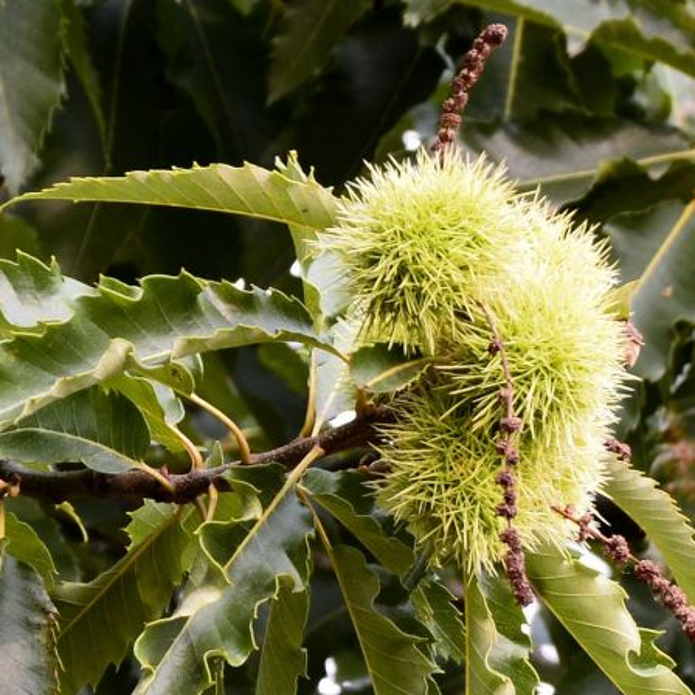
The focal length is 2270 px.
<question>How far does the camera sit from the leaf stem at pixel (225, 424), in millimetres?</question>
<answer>801 millimeters</answer>
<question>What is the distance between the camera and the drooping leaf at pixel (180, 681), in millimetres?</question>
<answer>697 millimeters</answer>
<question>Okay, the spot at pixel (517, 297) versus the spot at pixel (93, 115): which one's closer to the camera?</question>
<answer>The spot at pixel (517, 297)</answer>
